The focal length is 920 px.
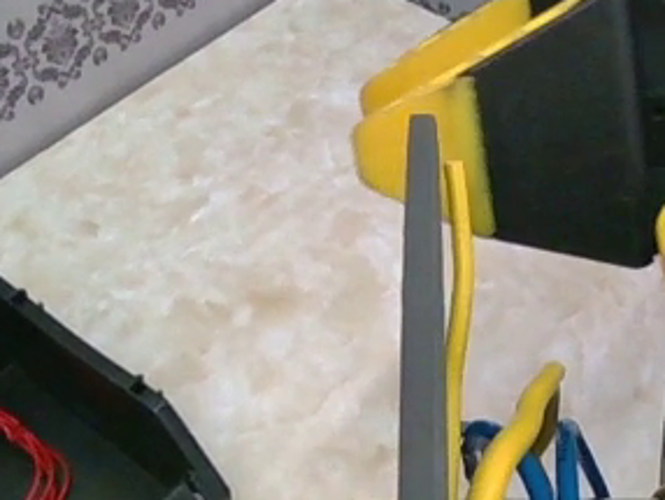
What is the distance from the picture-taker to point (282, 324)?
0.594 m

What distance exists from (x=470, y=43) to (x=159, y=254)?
1.294 ft

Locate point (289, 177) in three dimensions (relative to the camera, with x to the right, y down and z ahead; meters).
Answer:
(-0.030, -0.053, 0.680)

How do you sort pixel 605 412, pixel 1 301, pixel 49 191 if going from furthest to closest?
pixel 49 191, pixel 605 412, pixel 1 301

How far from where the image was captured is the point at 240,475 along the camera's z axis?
52.6 cm

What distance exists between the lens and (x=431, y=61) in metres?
0.279

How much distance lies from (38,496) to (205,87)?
1.171 feet

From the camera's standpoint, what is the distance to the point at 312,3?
2.708 ft

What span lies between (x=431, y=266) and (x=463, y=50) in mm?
203

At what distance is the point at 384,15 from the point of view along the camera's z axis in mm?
818

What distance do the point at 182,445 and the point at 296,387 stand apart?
0.109 m

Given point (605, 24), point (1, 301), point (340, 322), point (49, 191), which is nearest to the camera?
point (605, 24)

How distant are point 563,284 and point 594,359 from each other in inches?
2.43

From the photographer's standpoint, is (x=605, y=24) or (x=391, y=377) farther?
(x=391, y=377)

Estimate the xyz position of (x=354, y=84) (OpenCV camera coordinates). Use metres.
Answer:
(0.019, -0.136, 0.752)

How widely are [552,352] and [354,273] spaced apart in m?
0.142

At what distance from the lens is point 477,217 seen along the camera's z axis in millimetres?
192

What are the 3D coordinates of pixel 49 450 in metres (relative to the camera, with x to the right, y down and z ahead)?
(-0.155, 0.111, 0.527)

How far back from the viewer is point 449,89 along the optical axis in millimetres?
185

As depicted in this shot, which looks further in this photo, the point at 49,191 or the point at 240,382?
the point at 49,191

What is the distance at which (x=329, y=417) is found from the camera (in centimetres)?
55.0

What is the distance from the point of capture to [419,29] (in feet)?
2.636

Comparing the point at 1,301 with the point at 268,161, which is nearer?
the point at 1,301
